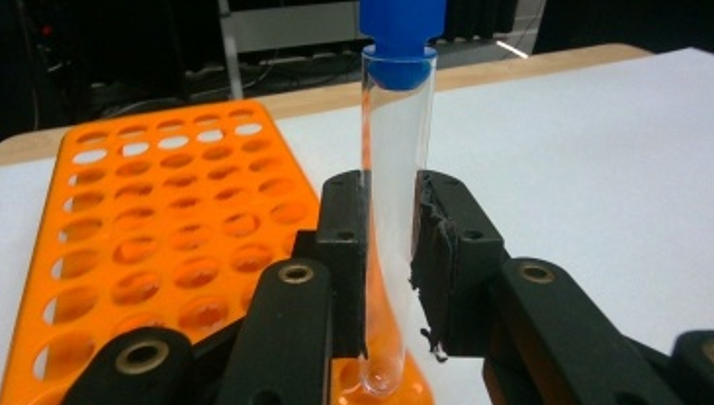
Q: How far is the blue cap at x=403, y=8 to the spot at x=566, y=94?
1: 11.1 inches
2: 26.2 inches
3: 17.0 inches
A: 3
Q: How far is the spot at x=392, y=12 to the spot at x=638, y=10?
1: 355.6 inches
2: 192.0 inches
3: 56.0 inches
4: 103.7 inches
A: 3
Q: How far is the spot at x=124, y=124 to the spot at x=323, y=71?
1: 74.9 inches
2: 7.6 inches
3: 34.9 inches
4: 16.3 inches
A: 1
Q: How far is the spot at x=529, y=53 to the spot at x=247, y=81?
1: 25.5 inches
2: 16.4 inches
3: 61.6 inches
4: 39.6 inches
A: 3
